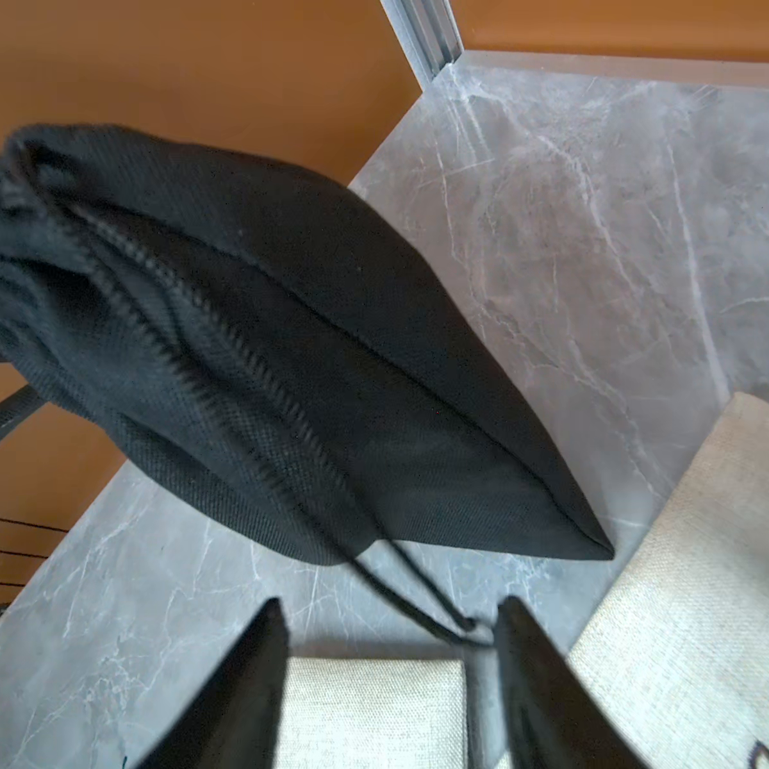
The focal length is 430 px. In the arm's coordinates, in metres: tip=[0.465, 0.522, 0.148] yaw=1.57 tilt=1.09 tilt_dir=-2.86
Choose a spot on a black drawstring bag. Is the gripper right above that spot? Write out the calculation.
Black drawstring bag: at (190, 286)
Spot straight below the gripper: (529, 642)
Offset right in the picture ≈ -0.010 m
Offset up in the picture ≈ 0.047 m
Picture right, in the arm's axes = (cos(yaw), sin(yaw)) = (cos(1.57), sin(1.57)) = (0.001, 1.000)
Picture up, in the arm's axes = (-sin(yaw), cos(yaw)) = (-1.000, 0.001)
Move = offset right · picture right + offset up · picture up = -0.010 · (0.001, 1.000) + 0.047 · (-1.000, 0.001) = (-0.047, -0.010) m
Goal = tip + move = (0.465, 0.522) + (-0.047, -0.010) = (0.418, 0.512) m
Length of the move = √((-0.047)² + (-0.010)²) = 0.048 m
Lined up (within 0.02 m)? 0.048 ≥ 0.02, so no
